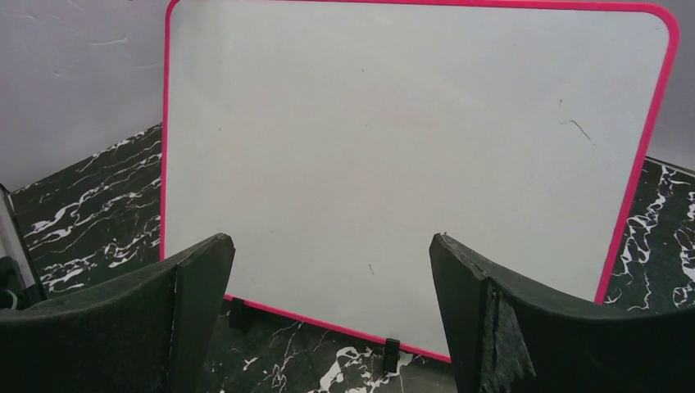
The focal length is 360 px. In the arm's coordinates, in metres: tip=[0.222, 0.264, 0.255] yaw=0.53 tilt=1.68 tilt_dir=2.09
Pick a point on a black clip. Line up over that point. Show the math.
Black clip: pixel (392, 348)
Going straight down, the gripper lands: below the image
Gap right in the image ≈ 0.031 m
Gap up in the image ≈ 0.042 m
Image right, in the arm's axes = (cos(yaw), sin(yaw)) = (cos(0.53), sin(0.53)) = (0.863, 0.506)
Image up, in the arm's axes = (-sin(yaw), cos(yaw)) = (-0.506, 0.863)
Move = gap right * image right + gap up * image up = 0.031 * (0.863, 0.506) + 0.042 * (-0.506, 0.863) = (0.006, 0.052) m
Goal = tip + move = (0.222, 0.264) + (0.006, 0.052) = (0.228, 0.316) m
Distance to move = sqrt(0.006^2 + 0.052^2) = 0.052 m
Already lined up (within 0.02 m)? 0.052 >= 0.02, so no
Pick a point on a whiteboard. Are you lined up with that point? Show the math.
Whiteboard: pixel (379, 124)
Going straight down, the gripper lands: below the image
Gap right in the image ≈ 0.033 m
Gap up in the image ≈ 0.161 m
Image right, in the arm's axes = (cos(yaw), sin(yaw)) = (cos(0.53), sin(0.53)) = (0.863, 0.506)
Image up, in the arm's axes = (-sin(yaw), cos(yaw)) = (-0.506, 0.863)
Move = gap right * image right + gap up * image up = 0.033 * (0.863, 0.506) + 0.161 * (-0.506, 0.863) = (-0.053, 0.156) m
Goal = tip + move = (0.222, 0.264) + (-0.053, 0.156) = (0.169, 0.420) m
Distance to move = sqrt((-0.053)^2 + 0.156^2) = 0.165 m
Lined up (within 0.02 m)? 0.165 >= 0.02, so no
